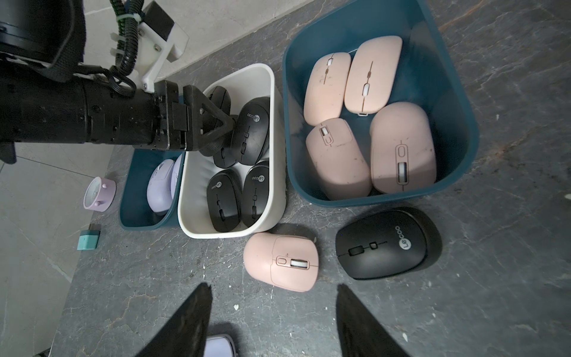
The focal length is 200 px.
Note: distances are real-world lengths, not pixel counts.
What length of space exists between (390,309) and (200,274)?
271 millimetres

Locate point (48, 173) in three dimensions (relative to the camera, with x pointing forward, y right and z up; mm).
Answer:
(551, -626, 13)

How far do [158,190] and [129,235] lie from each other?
155 millimetres

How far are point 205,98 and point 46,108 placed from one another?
13.3 centimetres

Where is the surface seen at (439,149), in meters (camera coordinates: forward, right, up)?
(0.209, 0.173, 0.029)

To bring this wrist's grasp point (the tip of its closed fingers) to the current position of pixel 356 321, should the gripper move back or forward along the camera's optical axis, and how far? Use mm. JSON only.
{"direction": "back", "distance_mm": 22}

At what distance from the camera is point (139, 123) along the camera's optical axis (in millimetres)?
203

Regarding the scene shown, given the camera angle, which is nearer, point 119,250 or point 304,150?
point 304,150

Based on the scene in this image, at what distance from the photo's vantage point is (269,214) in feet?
0.77

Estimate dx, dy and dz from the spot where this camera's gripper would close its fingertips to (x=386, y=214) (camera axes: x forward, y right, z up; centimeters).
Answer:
(11.1, 11.5, 1.6)

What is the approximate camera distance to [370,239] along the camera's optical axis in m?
0.20

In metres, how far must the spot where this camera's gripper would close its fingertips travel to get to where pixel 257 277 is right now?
0.17

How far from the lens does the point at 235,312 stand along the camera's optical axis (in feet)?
0.92

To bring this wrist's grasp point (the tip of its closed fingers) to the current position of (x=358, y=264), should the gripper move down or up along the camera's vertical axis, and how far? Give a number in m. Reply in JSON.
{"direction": "down", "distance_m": 0.033}

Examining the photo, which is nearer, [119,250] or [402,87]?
[402,87]

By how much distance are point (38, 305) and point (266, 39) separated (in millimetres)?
838

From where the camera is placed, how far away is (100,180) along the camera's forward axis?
0.54 m

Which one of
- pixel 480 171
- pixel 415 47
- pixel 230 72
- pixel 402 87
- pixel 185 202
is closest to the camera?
pixel 480 171

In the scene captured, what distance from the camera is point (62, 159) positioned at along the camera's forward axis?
0.58 meters

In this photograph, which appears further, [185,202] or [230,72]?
[230,72]

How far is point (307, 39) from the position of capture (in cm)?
28.6

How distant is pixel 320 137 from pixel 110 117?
8.75 inches

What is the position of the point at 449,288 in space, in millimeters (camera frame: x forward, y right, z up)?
(188, 165, -96)

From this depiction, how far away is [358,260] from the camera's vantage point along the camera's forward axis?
0.21 metres

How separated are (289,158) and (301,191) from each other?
3.9 centimetres

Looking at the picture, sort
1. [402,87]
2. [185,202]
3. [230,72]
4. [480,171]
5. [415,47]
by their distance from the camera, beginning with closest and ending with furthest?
[480,171] < [415,47] < [402,87] < [185,202] < [230,72]

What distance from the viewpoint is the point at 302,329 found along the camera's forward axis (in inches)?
9.28
